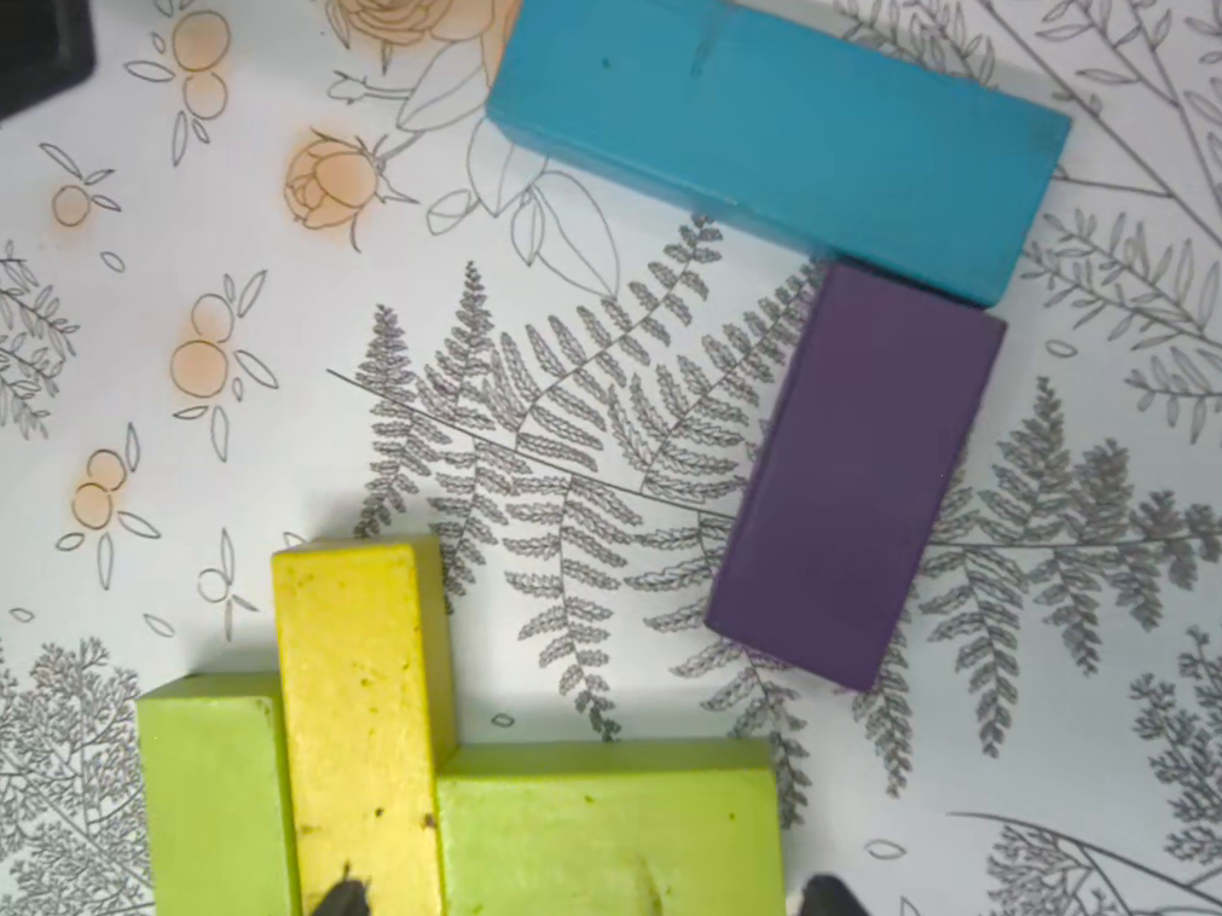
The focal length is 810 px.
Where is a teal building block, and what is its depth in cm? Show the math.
Position in the image: (873, 160)
Endpoints: (510, 39), (1034, 214)
Span in the image = sqrt((1034 - 510)**2 + (214 - 39)**2) = 552 px
Actual span ~ 8.8 cm
Distance = focal length * actual span / span in the image = 810 * 8.8 / 552 = 12.9 cm
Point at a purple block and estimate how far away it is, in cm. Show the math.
Position in the image: (890, 371)
Endpoints: (765, 443), (938, 508)
Span in the image = sqrt((938 - 765)**2 + (508 - 443)**2) = 185 px
Actual span ~ 2.8 cm
Distance = focal length * actual span / span in the image = 810 * 2.8 / 185 = 12.3 cm
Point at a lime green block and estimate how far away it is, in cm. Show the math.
Position in the image: (607, 844)
Endpoints: (441, 845), (780, 845)
Span in the image = 780 - 441 = 339 px
Actual span ~ 6.0 cm
Distance = focal length * actual span / span in the image = 810 * 6.0 / 339 = 14.3 cm
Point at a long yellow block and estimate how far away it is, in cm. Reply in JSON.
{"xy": [358, 597], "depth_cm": 14.7}
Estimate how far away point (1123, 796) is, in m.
0.14
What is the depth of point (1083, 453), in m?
0.14
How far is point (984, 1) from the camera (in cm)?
13.8
